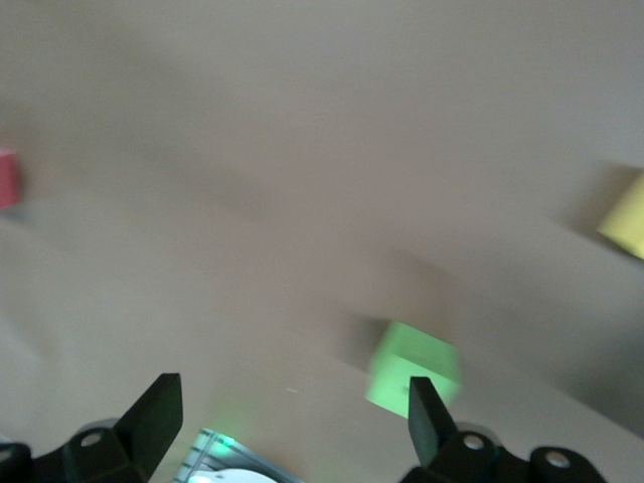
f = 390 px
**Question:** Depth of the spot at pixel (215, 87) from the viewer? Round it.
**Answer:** Roughly 14 in from the viewpoint.

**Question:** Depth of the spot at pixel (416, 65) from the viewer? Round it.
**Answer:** Roughly 13 in from the viewpoint.

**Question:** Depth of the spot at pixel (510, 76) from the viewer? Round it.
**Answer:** Roughly 12 in from the viewpoint.

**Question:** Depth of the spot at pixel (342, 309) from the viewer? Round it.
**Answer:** Roughly 16 in from the viewpoint.

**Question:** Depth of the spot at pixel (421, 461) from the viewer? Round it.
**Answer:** Roughly 5 in from the viewpoint.

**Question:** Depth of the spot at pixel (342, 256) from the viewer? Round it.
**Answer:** Roughly 15 in from the viewpoint.

